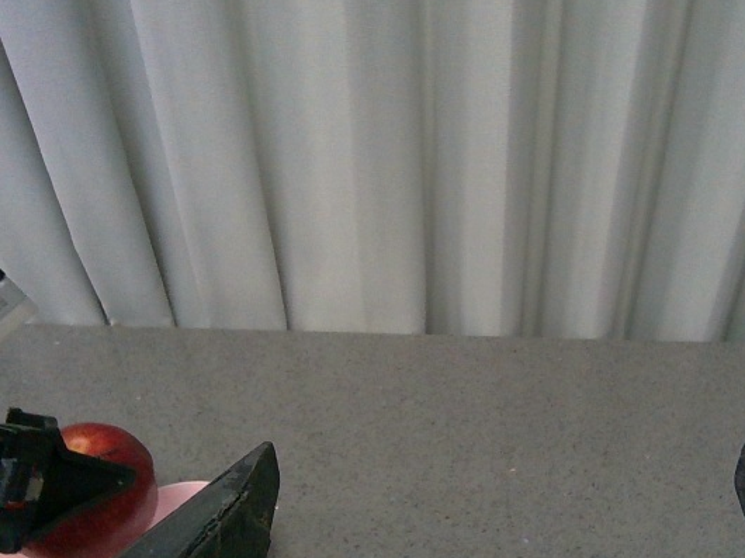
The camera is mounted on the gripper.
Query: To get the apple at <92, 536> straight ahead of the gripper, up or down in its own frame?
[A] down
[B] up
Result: [A] down
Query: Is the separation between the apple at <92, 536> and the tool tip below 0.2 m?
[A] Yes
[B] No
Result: [B] No
